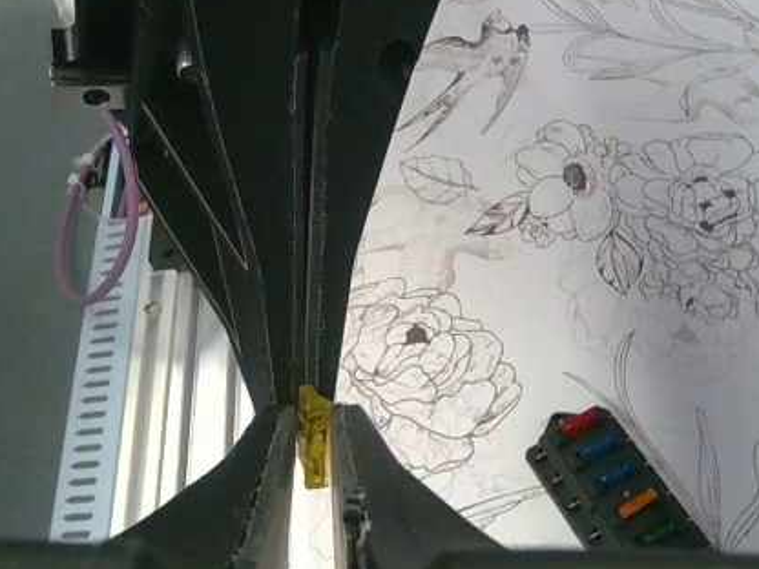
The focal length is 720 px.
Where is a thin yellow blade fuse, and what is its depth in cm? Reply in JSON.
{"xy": [316, 409], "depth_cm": 15.3}
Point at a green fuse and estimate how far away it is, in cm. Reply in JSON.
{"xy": [661, 533], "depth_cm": 33.2}
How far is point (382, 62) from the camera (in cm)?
13.4
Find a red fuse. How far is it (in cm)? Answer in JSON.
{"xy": [579, 424], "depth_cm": 36.4}
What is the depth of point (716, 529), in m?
0.36
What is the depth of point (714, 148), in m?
0.46
